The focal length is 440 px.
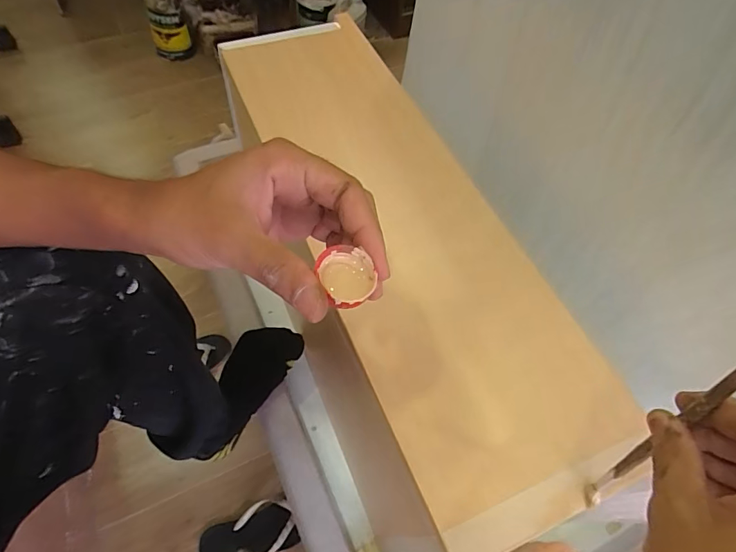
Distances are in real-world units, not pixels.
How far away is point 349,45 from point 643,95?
13.41 inches

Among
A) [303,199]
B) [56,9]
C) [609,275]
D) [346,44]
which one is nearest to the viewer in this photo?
[303,199]

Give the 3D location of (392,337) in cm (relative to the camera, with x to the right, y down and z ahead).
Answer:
(1.9, 5.0, 36.0)

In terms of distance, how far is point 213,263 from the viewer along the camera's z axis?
0.715ft

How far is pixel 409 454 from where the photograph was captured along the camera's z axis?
1.051 feet

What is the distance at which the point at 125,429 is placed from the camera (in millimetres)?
982

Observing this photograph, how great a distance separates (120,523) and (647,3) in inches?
45.88

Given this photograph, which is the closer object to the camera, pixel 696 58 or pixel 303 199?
pixel 303 199

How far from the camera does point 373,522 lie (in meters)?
0.640

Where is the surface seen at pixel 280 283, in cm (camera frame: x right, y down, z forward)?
(-4.0, 0.4, 19.7)

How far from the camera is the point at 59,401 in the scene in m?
0.361

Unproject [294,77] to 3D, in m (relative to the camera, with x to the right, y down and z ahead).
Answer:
(-0.096, -0.254, 0.558)

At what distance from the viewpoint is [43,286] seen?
0.998ft

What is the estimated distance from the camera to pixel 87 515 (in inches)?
34.77

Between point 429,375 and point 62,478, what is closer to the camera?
point 429,375

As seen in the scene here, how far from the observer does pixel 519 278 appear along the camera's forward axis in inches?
15.81

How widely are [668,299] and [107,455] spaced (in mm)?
1094

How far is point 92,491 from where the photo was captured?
0.921 metres

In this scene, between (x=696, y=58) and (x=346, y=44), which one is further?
(x=346, y=44)

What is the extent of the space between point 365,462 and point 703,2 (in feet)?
2.108

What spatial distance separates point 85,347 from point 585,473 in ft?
1.312

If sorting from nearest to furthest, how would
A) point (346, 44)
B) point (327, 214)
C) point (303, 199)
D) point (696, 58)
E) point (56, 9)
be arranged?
point (303, 199) → point (327, 214) → point (696, 58) → point (346, 44) → point (56, 9)

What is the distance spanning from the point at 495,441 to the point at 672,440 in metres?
0.119
